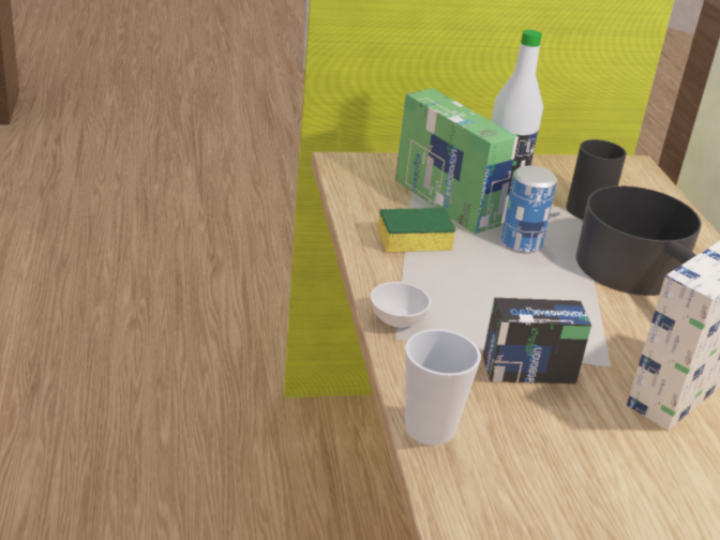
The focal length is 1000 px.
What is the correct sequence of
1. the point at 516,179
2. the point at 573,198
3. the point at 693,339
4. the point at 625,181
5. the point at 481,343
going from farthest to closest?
the point at 625,181
the point at 573,198
the point at 516,179
the point at 481,343
the point at 693,339

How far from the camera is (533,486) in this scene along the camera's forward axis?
1.122 m

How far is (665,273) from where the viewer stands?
146.6 centimetres

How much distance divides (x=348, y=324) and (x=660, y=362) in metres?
0.988

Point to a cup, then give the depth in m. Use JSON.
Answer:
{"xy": [436, 390], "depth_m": 1.110}

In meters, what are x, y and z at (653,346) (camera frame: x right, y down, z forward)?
(0.351, 0.092, 1.201)

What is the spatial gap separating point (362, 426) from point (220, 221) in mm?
911

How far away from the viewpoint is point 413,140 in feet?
5.424

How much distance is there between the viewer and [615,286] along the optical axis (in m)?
1.485

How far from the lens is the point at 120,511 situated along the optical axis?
6.148 feet

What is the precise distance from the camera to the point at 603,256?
4.844 ft

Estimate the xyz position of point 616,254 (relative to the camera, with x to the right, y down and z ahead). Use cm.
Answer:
(37.4, -2.3, 145.9)

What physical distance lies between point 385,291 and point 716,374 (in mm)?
444

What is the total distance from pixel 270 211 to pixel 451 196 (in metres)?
1.332

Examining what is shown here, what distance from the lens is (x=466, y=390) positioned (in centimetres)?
112.8

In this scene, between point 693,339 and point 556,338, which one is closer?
point 693,339

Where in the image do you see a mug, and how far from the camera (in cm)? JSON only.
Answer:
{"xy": [594, 173], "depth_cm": 161.7}

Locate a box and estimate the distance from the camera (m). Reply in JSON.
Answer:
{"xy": [700, 328], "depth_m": 1.146}

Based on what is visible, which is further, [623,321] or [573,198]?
[573,198]

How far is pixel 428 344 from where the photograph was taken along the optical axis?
116.8cm
